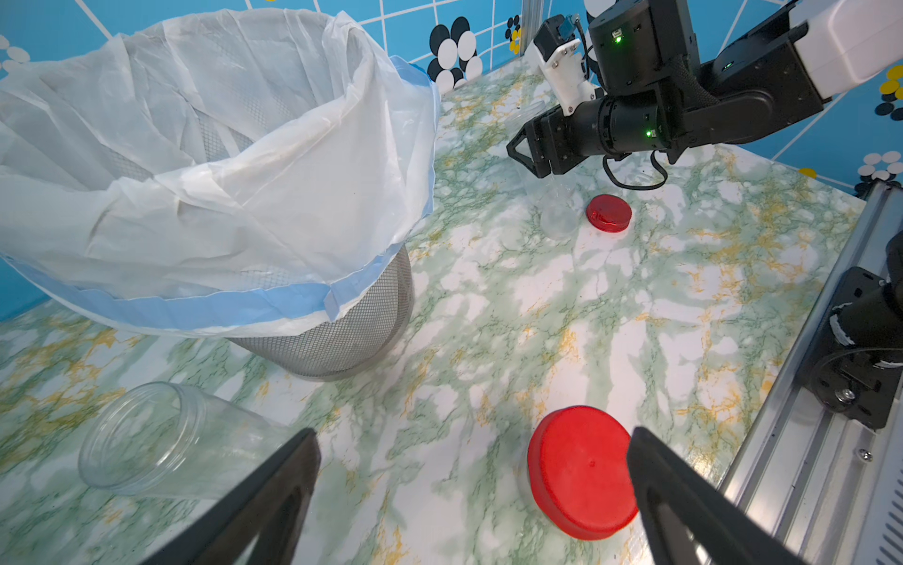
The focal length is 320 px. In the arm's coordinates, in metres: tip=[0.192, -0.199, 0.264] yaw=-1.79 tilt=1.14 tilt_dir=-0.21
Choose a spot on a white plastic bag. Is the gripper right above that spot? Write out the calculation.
White plastic bag: at (180, 140)
Spot straight below the gripper: (474, 502)
Gap right in the picture ≈ -0.258 m
Gap up in the picture ≈ 0.241 m
Picture right, in the arm's axes = (cos(yaw), sin(yaw)) = (cos(-1.79), sin(-1.79)) = (-0.217, -0.976)
Picture up, in the arm's axes = (-sin(yaw), cos(yaw)) = (0.976, -0.217)
Move = gap right × picture right + gap up × picture up = -0.258 × (-0.217, -0.976) + 0.241 × (0.976, -0.217) = (0.291, 0.200) m
Goal = tip + move = (0.192, -0.199) + (0.291, 0.200) = (0.483, 0.001) m
Distance to move = √(0.291² + 0.200²) = 0.353 m
Lined up (within 0.02 m)? 0.353 ≥ 0.02, so no
